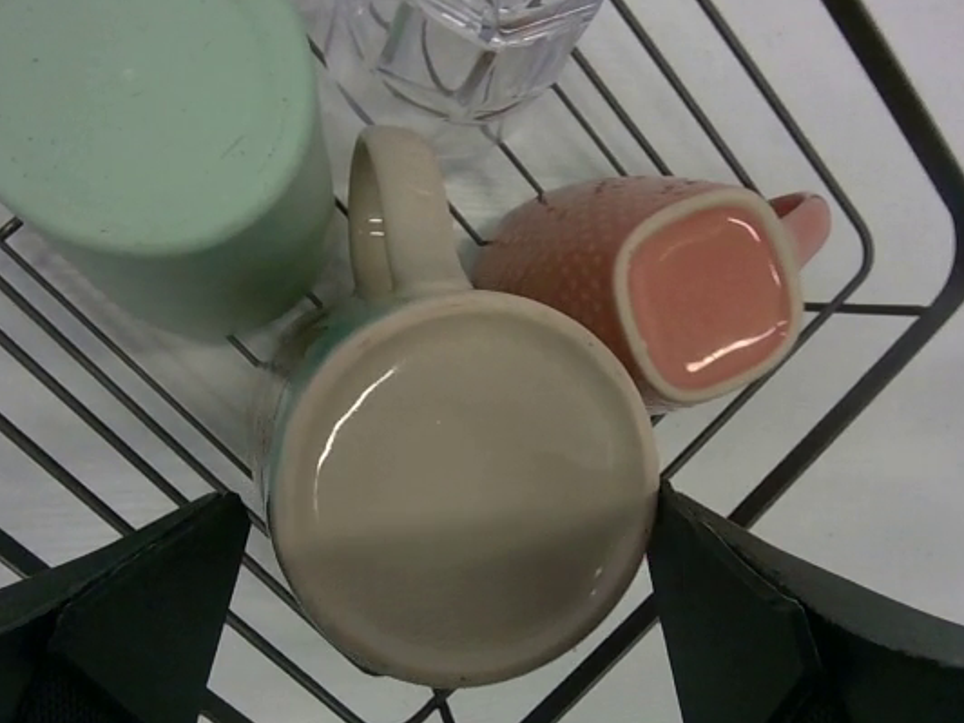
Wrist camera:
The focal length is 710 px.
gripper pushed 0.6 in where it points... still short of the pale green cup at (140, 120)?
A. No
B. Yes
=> B.
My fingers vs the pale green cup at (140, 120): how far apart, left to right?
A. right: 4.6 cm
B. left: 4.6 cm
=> B.
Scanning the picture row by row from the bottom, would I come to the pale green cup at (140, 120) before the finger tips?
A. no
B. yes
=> A.
